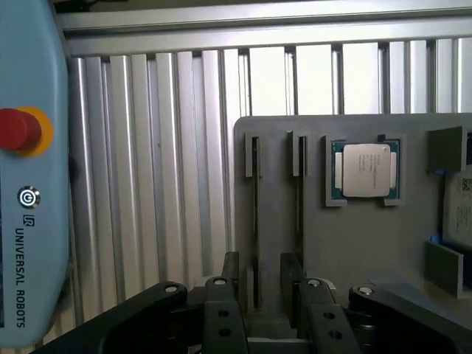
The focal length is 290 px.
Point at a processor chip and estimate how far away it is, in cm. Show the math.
Pixel: (366, 161)
Opposite edges: (366, 144), (366, 197)
Size in pixels = 197 − 144 = 53 px
Actual size ≈ 4.2 cm
Depth = focal length × actual size / size in pixels = 290 × 4.2 / 53 = 23.0 cm
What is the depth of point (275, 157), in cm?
24.4
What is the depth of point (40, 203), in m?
0.217
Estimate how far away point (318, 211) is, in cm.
24.5
